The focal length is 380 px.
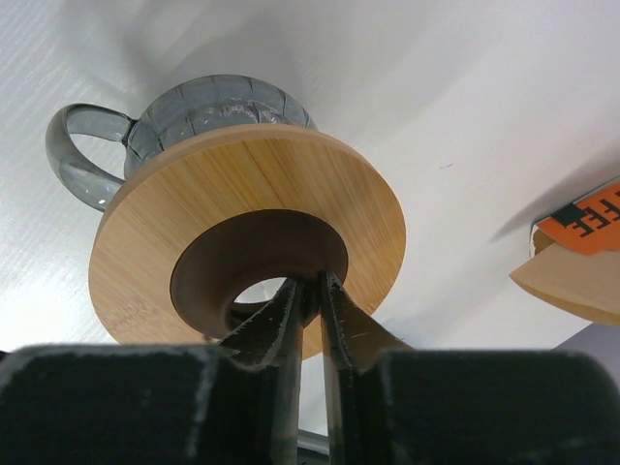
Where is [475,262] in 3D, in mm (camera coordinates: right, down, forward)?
(149, 25, 351)

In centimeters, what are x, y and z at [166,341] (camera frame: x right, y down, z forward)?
(-5.8, 4.1, 14.7)

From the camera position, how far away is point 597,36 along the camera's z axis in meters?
0.242

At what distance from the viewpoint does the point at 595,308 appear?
0.275m

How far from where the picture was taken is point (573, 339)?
59.2cm

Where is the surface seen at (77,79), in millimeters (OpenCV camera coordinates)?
(-112, -73, 176)

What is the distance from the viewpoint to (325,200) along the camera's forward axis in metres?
0.127

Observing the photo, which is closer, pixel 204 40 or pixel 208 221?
pixel 208 221

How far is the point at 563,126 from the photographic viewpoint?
0.281 m

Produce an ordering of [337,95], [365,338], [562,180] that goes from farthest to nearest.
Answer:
[562,180] → [337,95] → [365,338]

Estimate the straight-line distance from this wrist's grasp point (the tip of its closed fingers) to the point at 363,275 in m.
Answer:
0.023

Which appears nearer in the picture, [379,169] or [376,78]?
[376,78]

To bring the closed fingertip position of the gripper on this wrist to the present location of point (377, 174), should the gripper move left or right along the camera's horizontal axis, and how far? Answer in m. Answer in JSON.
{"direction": "right", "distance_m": 0.022}

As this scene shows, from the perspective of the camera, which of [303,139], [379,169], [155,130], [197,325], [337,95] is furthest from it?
[379,169]

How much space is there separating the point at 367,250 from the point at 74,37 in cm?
16.0

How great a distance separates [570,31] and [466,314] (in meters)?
0.271

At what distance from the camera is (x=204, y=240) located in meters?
0.122

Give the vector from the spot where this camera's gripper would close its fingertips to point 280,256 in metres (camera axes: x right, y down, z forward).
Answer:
(-0.011, -0.010, -0.018)

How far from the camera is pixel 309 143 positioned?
0.112 m

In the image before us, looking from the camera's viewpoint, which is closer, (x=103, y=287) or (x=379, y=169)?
(x=103, y=287)

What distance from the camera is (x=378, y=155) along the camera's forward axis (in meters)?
0.250

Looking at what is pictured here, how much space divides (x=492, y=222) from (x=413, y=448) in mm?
329

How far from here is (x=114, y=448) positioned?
0.028 metres

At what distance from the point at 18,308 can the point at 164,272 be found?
187mm

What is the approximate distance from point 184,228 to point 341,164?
2.09 inches

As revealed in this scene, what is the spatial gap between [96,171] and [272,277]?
7.3cm

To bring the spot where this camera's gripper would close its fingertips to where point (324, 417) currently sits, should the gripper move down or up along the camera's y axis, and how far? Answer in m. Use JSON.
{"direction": "down", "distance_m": 0.201}
